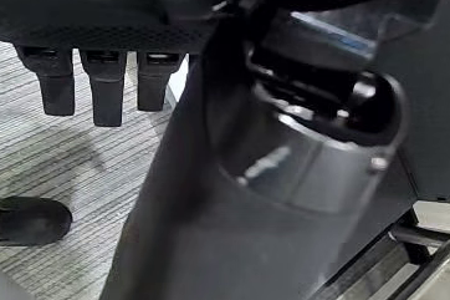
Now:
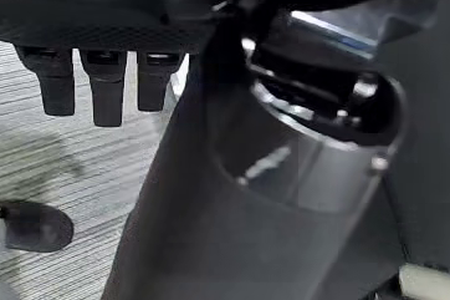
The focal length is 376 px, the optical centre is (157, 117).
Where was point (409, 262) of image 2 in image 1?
[420, 198]
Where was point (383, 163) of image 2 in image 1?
on the gripper
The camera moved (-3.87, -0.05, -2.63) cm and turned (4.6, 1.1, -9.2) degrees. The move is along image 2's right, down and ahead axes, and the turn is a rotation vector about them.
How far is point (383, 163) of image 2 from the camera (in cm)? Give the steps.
Match in image 1: it moves with the camera, so can't triangulate
Depth by eye ≈ 6.2 cm
